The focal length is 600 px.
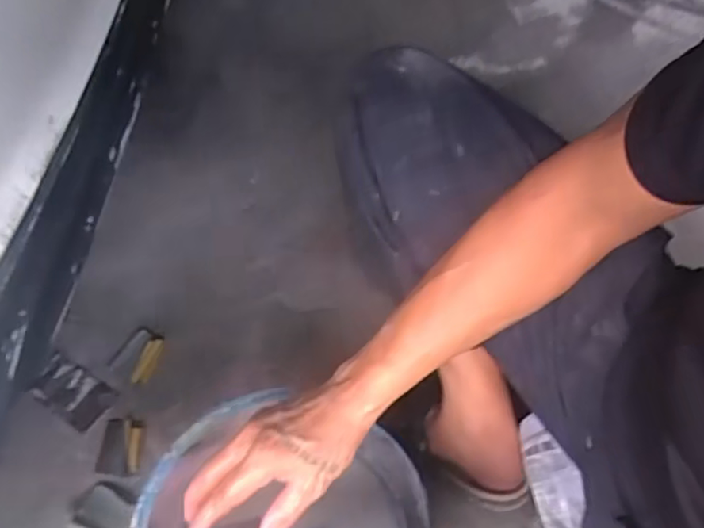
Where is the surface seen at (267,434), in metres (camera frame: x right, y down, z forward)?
(-0.066, 0.133, 0.466)

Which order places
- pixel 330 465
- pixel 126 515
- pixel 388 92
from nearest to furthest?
pixel 330 465 → pixel 388 92 → pixel 126 515

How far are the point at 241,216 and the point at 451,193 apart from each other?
0.517 meters

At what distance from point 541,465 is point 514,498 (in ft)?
0.404

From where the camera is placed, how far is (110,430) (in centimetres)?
79.1

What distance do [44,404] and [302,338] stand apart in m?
0.369

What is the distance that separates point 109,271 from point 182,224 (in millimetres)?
140

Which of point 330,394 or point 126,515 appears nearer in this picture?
point 330,394

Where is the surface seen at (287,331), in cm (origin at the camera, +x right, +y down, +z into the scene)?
(-9.3, 9.7, 85.9)

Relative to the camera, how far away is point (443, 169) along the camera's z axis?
1.732 feet

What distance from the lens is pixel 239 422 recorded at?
0.585m

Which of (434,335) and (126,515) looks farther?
(126,515)

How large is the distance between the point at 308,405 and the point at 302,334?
0.367m

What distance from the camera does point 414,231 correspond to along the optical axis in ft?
1.788

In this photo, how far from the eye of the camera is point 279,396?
0.593m

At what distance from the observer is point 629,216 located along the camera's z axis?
0.428 meters

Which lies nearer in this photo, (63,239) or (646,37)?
(63,239)

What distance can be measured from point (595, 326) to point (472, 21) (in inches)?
35.80

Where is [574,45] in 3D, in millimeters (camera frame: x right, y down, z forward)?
(434, -428, 1207)

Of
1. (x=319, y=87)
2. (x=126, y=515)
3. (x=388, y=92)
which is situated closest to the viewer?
(x=388, y=92)

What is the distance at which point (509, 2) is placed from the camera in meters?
1.278

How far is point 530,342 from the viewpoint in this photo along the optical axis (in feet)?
1.743

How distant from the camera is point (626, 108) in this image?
0.402m
